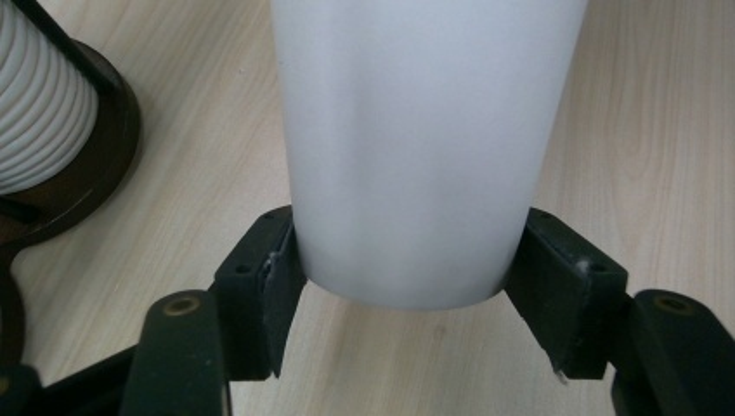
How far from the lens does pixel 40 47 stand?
0.14 meters

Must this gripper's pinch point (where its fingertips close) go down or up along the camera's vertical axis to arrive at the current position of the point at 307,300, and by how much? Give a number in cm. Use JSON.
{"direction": "down", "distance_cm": 3.2}

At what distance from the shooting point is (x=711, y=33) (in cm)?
22.5

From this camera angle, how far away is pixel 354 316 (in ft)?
0.53

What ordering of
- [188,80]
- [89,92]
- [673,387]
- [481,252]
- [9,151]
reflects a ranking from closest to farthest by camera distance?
[673,387]
[481,252]
[9,151]
[89,92]
[188,80]

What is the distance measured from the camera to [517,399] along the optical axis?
0.15 meters

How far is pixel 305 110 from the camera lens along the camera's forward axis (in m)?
0.06

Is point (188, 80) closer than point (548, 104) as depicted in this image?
No

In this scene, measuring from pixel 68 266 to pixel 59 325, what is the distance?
24 mm

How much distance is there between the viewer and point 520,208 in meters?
0.07

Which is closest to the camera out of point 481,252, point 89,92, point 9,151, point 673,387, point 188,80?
point 673,387

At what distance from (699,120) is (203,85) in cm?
26.5

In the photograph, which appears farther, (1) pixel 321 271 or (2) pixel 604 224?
(2) pixel 604 224

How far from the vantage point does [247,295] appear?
66mm

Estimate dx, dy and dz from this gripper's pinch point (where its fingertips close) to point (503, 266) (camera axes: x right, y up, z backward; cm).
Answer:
(1.9, -0.5, 3.6)

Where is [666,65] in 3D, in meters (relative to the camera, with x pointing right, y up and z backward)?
(0.172, 0.082, -0.215)

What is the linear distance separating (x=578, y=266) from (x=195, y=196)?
159 millimetres

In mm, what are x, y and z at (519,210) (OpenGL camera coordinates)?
(29, 0, -71)

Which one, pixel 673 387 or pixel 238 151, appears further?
pixel 238 151

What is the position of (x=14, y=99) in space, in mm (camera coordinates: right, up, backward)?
(-126, 39, -133)

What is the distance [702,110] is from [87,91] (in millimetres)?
311

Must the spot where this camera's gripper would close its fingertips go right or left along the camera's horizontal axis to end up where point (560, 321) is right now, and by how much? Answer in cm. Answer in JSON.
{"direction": "right", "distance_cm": 2.8}

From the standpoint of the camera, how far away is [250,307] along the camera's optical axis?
0.07 meters

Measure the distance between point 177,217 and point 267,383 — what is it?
8.3 centimetres

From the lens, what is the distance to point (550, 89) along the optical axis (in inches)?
2.32

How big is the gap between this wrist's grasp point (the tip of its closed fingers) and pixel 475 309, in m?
0.07

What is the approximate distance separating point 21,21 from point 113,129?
0.159 ft
